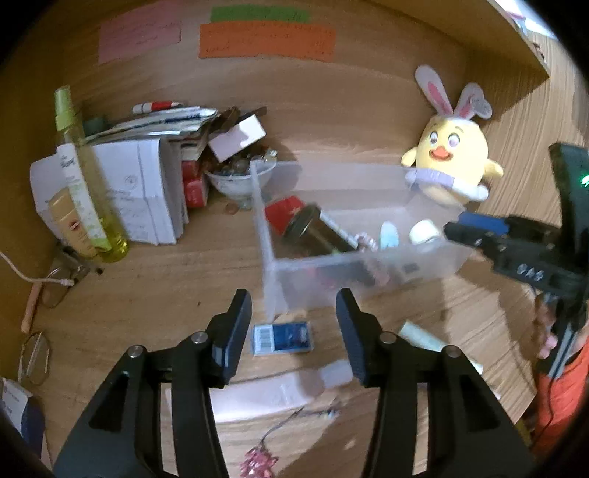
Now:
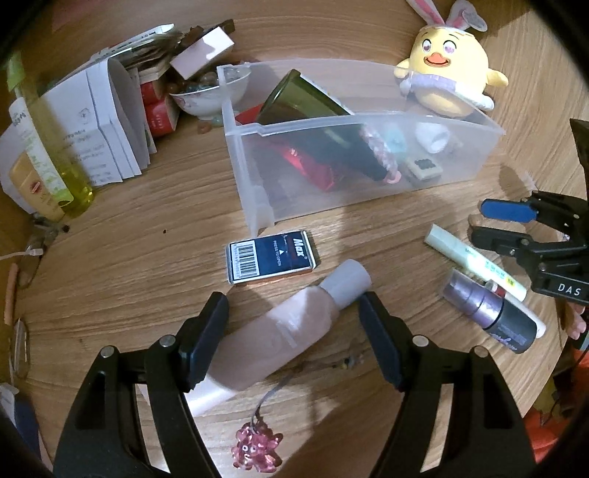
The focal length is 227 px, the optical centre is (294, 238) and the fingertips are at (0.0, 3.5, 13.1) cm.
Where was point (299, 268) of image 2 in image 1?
[302, 348]
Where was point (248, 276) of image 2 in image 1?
[265, 350]
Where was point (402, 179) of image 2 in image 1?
[390, 281]
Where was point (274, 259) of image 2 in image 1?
[285, 341]
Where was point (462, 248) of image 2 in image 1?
[428, 338]
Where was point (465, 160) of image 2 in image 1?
[447, 259]
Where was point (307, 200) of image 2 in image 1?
[312, 297]
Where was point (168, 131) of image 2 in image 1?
[200, 205]
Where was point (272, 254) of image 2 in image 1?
[284, 337]
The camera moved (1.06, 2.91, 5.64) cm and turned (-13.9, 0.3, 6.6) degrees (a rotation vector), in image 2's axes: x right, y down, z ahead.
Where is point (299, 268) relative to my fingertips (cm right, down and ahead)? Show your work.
In image 1: (302, 348)
Lens distortion: too large to triangulate
Depth by eye: about 13.0 cm
Right of the camera = (x - centre x) * depth / focal length = (299 - 294) * 13.0 / 227 = 0.3 cm
Down from the camera = (y - centre y) * depth / focal length = (268 - 238) * 13.0 / 227 = 1.7 cm
Offset = (right, down, depth) - fingertips = (0.3, 1.7, 13.0) - (0.0, 3.5, 13.1) = (0.3, -1.8, -0.1) cm
Is that point where the fingertips would close? maybe
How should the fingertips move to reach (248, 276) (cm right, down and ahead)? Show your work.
In image 1: (265, 350)
Lens distortion: small
With the camera's turn undone = (265, 350) rotated by (13.9, -0.3, -6.6) degrees = (275, 290)
Shift in x = 275 - 248 = 27 px
Pixels from centre = 275 - 294 = -19 px
Depth = (focal length * move right - pixels from centre * move ahead) / shift = (227 * 1.06 - (-19) * 5.64) / 27 = (240.62 - (-107.16)) / 27 = 347.78 / 27 = 12.9 cm
Right of the camera: about -2.7 cm
Down from the camera: about 2.3 cm
Offset = (right, down, depth) - fingertips = (-2.7, 2.3, 12.9) - (0.0, 3.5, 13.1) = (-2.7, -1.2, -0.2) cm
Is that point where the fingertips would close? maybe
